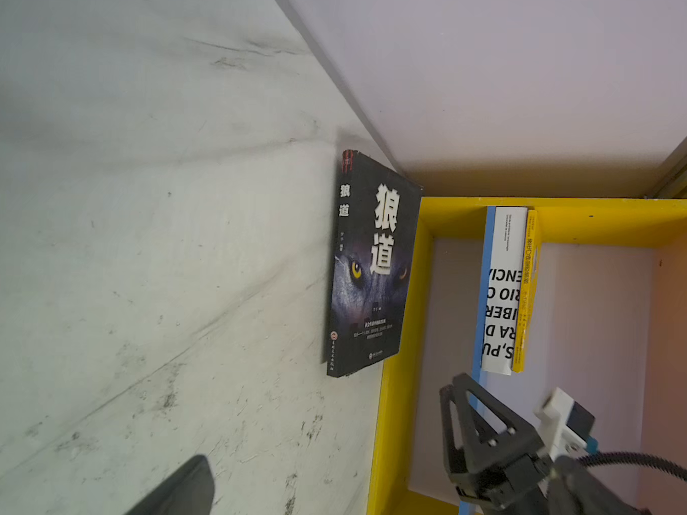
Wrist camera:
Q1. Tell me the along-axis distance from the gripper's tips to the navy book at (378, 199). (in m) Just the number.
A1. 0.31

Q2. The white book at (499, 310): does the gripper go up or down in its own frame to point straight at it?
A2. down

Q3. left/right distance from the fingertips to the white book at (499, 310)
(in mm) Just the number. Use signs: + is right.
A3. 166

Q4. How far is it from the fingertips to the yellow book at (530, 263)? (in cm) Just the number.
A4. 43

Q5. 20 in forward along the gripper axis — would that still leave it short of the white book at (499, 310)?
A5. no

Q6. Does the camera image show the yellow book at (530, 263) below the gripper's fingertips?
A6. no

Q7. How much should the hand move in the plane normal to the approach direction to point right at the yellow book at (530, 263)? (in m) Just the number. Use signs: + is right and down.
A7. (0.21, 0.10)

